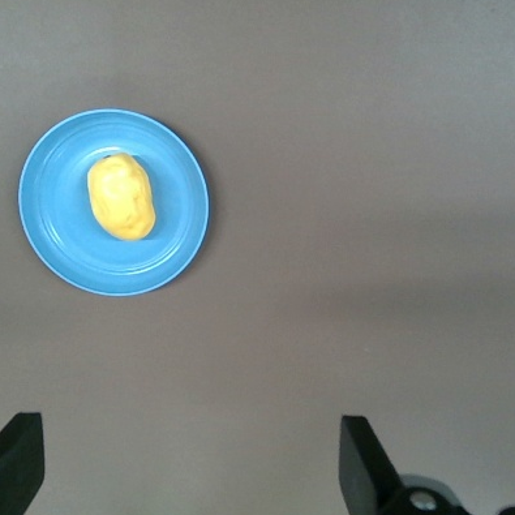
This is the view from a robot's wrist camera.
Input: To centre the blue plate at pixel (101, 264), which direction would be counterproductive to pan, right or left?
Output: Right
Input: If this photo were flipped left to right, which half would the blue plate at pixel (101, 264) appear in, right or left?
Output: Right
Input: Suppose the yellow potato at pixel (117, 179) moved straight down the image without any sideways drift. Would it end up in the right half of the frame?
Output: No
